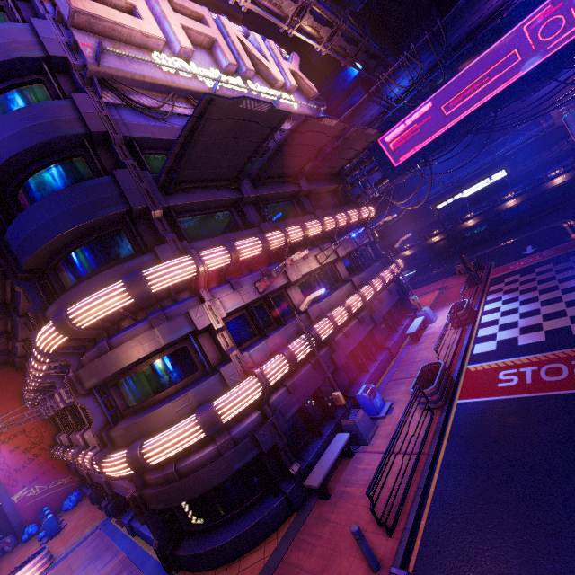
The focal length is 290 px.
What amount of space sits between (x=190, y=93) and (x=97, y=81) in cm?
391

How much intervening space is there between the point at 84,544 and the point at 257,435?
47.1ft

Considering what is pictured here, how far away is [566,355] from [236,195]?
1462 centimetres

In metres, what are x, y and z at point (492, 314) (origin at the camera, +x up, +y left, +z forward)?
(-1.58, -11.85, 16.59)

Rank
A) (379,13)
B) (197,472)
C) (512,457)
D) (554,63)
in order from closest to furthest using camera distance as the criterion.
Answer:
(512,457)
(197,472)
(554,63)
(379,13)

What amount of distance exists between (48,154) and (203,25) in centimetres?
1005

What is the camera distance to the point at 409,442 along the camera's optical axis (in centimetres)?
914

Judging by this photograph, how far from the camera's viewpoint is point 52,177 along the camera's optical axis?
9984 millimetres

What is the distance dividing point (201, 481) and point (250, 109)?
1220cm

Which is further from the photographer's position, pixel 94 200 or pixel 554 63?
pixel 554 63

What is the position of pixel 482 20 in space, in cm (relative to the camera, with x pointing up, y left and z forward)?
(1639, -1192, 1762)

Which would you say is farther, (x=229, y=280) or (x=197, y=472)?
(x=229, y=280)

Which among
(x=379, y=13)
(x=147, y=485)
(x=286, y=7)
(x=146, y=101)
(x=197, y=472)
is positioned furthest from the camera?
(x=379, y=13)

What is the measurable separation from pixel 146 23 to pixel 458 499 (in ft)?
62.8

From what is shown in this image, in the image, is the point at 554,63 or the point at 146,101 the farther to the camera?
the point at 554,63

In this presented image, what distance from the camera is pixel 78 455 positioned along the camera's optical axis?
13.1m

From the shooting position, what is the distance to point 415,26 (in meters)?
46.6

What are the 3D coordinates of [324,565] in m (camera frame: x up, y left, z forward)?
(-7.18, -0.96, 7.43)

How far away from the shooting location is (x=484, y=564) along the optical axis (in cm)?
591

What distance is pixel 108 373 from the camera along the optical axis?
9273mm

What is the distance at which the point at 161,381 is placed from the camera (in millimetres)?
9891

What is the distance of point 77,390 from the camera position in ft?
33.3

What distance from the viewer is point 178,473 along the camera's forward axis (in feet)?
30.7
